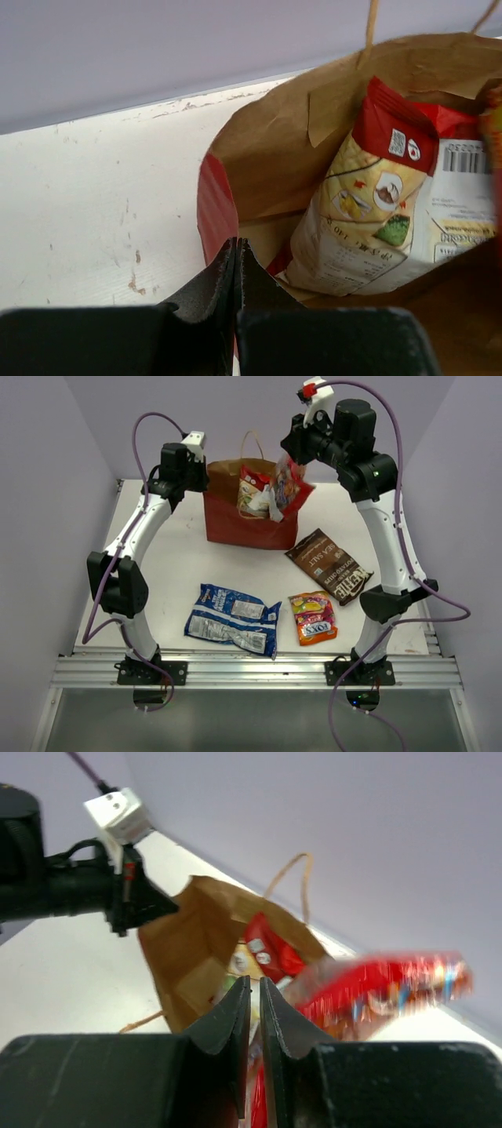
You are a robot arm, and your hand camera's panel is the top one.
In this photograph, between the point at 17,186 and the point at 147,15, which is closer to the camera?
the point at 147,15

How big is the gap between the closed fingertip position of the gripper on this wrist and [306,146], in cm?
8.7

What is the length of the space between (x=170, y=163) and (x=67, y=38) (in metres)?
0.173

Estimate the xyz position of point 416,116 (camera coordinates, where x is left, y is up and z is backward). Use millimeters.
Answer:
(-100, 46, -189)

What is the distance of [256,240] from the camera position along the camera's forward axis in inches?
13.85

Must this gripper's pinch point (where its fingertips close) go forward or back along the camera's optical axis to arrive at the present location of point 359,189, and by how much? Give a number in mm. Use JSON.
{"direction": "forward", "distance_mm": 59}

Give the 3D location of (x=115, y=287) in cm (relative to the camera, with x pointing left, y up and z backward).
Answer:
(16.5, -11.5, -35.7)

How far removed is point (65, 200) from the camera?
0.377 meters

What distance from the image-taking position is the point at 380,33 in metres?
0.466

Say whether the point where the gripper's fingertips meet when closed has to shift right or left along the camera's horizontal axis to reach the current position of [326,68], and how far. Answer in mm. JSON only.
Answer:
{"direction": "right", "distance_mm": 46}

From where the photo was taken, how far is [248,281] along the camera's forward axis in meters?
0.091

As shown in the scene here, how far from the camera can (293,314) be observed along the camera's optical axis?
33 mm

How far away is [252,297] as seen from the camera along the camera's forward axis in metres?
0.079

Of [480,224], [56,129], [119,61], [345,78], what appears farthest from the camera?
[56,129]

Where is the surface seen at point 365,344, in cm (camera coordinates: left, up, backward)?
(-1.1, -1.6, -3.1)

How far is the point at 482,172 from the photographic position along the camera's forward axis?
0.205 meters

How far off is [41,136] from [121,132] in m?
0.100

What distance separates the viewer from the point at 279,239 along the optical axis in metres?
0.354

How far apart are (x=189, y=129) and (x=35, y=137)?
0.198m

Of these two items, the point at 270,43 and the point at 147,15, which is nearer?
the point at 147,15

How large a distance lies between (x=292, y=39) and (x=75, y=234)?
14.98 inches

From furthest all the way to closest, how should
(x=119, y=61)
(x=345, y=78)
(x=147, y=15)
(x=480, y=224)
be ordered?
(x=119, y=61)
(x=147, y=15)
(x=480, y=224)
(x=345, y=78)

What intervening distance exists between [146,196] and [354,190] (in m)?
0.277

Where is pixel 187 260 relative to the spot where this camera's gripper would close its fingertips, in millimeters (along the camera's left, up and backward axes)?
(76, -62, -229)

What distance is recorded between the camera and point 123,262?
1.203 feet

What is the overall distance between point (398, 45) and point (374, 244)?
130mm

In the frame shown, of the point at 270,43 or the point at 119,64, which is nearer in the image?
the point at 119,64
